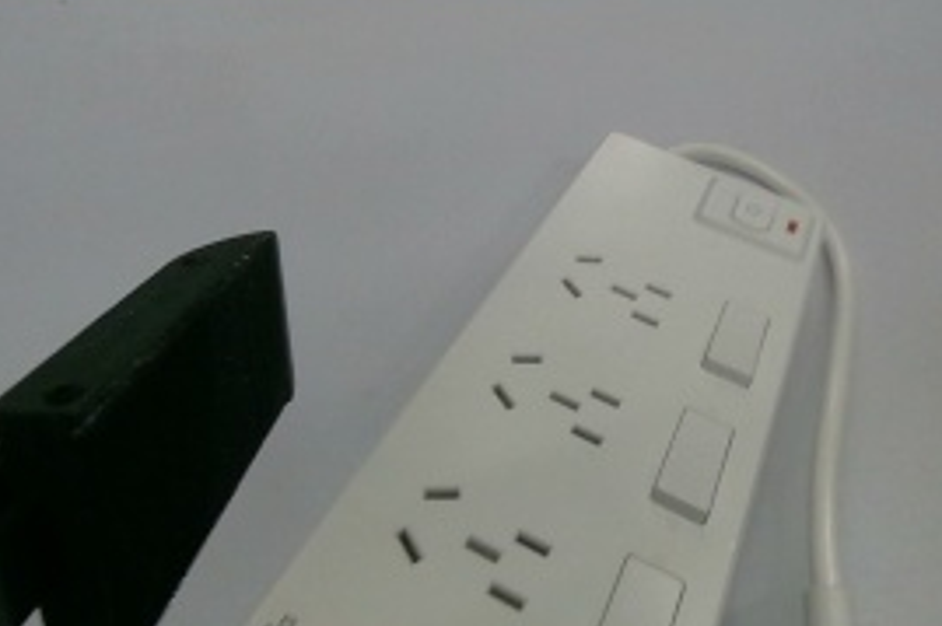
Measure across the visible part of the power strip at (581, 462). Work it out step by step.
True span ~ 8.5 cm
Endpoints: (443, 360), (730, 572)
Apparent span = sqrt((730 - 443)**2 + (572 - 360)**2) = 357 px
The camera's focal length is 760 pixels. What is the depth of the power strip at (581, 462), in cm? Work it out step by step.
Distance = focal length * true span / apparent span = 760 * 8.5 / 357 = 18.1 cm
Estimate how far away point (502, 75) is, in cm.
35.1
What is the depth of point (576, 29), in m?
0.39
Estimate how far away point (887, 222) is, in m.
0.31
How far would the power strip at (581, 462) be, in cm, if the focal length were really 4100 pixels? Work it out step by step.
Distance = focal length * true span / apparent span = 4100 * 8.5 / 357 = 97.6 cm
